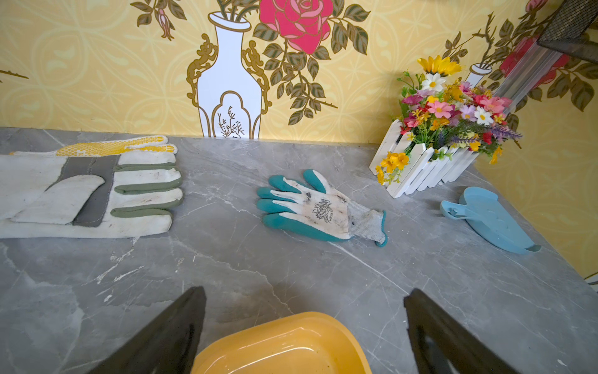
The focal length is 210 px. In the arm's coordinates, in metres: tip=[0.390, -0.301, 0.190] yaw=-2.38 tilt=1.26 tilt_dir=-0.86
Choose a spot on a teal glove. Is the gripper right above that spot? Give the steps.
Teal glove: pixel (314, 212)
Spot straight below the gripper: (269, 360)
Error right in the image ≈ 0.055 m
Error up in the image ≈ 0.182 m
Image right, in the arm's axes = (cos(yaw), sin(yaw)) = (cos(-2.38), sin(-2.38)) = (-0.724, -0.690)
Image up, in the arm's axes = (-sin(yaw), cos(yaw)) = (0.690, -0.724)
Move = error right · image right + error up · image up = 0.055 · (-0.724, -0.690) + 0.182 · (0.690, -0.724) = (0.086, -0.170) m
Target = tip + move = (0.390, -0.301) + (0.086, -0.170) = (0.476, -0.471) m
Distance to move = √(0.086² + (-0.170)²) = 0.191 m
Lined up (within 0.02 m)? 0.191 ≥ 0.02, so no
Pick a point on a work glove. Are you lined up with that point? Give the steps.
Work glove: pixel (69, 194)
Spot straight below the gripper: (269, 360)
Error right in the image ≈ -0.295 m
Error up in the image ≈ 0.161 m
Image right, in the arm's axes = (cos(yaw), sin(yaw)) = (cos(-2.38), sin(-2.38)) = (-0.724, -0.690)
Image up, in the arm's axes = (-sin(yaw), cos(yaw)) = (0.690, -0.724)
Move = error right · image right + error up · image up = -0.295 · (-0.724, -0.690) + 0.161 · (0.690, -0.724) = (0.325, 0.087) m
Target = tip + move = (0.390, -0.301) + (0.325, 0.087) = (0.715, -0.214) m
Distance to move = √(0.325² + 0.087²) = 0.336 m
Lined up (within 0.02 m)? 0.336 ≥ 0.02, so no
